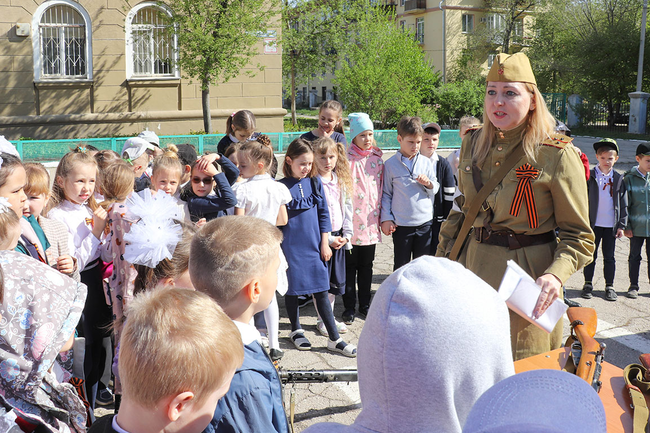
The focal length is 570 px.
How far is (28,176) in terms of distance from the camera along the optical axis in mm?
3271

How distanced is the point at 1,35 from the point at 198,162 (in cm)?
1398

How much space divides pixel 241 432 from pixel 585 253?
1.68 metres

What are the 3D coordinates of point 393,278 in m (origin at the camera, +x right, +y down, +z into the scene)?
(0.13, 0.11, 1.05)

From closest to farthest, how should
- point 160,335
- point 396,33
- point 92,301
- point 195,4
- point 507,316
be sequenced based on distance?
point 507,316 → point 160,335 → point 92,301 → point 195,4 → point 396,33

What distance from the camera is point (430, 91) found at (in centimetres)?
2802

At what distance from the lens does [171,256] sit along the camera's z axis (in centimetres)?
252

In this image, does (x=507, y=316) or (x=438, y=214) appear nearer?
(x=507, y=316)

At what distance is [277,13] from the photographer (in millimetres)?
16583

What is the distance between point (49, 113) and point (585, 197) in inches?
639

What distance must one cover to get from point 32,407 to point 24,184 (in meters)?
1.32

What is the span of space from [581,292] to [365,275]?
2.31m

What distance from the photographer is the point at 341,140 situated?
5.76 m

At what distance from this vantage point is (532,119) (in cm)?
264

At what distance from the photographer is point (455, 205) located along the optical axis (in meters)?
2.96

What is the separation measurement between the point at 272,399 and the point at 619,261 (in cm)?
651

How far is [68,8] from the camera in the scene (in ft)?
51.6

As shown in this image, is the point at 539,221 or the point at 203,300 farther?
the point at 539,221

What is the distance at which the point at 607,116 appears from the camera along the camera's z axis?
29035 millimetres

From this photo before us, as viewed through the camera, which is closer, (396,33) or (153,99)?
(153,99)

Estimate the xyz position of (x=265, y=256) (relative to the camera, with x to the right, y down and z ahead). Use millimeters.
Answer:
(-208, 139, 1998)

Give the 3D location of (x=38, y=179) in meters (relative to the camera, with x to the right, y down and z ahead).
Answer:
(-1.65, -0.21, 3.31)

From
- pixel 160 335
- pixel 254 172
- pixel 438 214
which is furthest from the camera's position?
pixel 438 214
